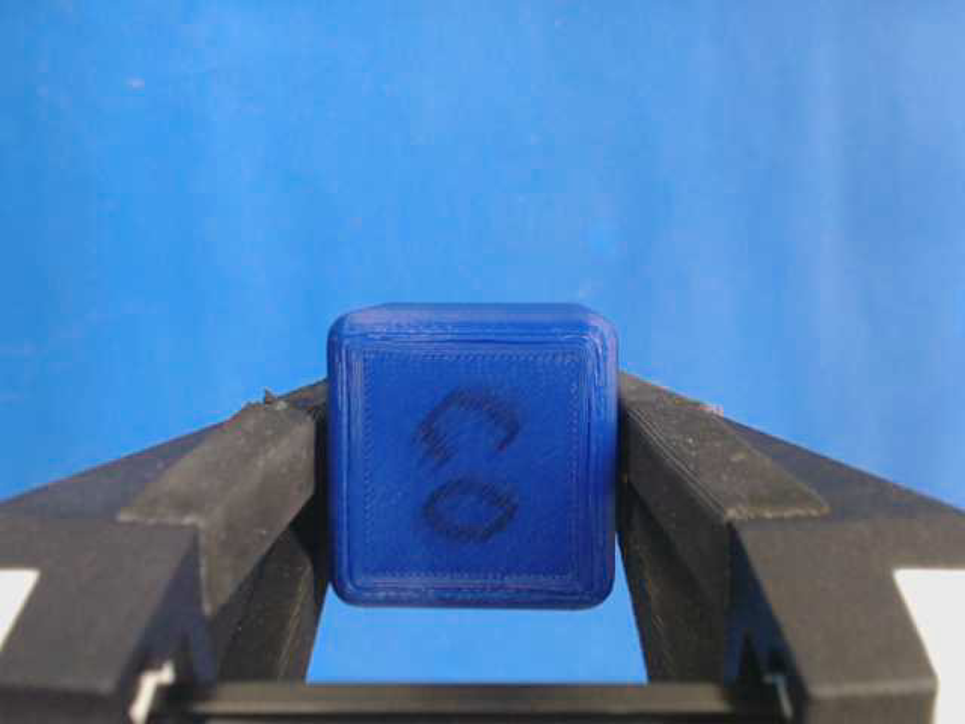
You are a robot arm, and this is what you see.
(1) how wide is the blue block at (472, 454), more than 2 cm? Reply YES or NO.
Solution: YES
